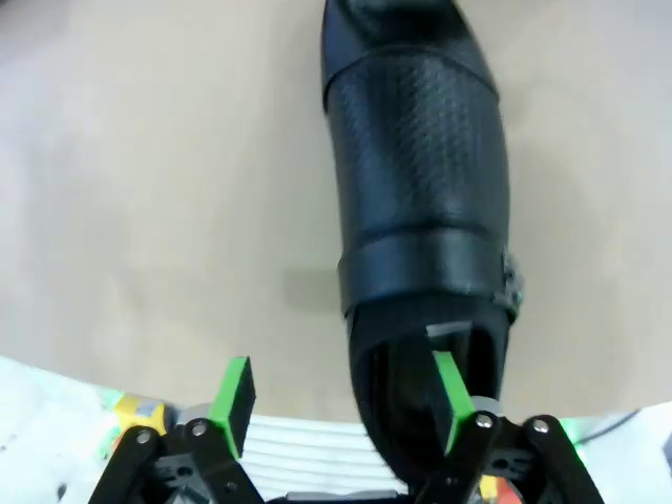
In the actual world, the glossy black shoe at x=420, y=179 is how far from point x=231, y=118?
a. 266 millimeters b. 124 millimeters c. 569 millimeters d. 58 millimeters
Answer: b
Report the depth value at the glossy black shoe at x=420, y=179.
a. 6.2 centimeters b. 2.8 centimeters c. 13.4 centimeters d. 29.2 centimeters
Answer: c
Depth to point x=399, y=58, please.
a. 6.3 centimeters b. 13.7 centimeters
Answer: b
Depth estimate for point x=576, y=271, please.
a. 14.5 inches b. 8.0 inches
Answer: b
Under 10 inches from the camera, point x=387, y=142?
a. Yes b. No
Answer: a
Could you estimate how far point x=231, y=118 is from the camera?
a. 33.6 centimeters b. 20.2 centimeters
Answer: b
